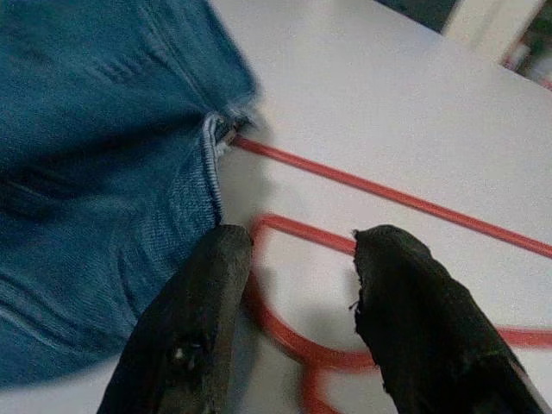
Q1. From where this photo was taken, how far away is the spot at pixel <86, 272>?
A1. 107mm

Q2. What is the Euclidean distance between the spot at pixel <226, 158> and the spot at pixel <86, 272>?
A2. 96mm

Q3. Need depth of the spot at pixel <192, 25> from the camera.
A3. 183mm

